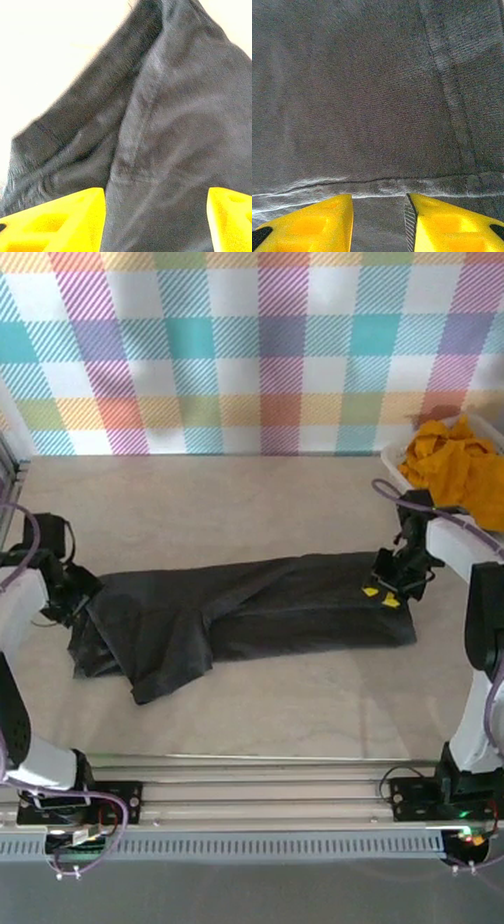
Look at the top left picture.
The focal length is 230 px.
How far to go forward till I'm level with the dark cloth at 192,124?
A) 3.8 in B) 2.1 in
A
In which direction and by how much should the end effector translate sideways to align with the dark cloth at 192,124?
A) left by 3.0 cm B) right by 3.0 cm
B
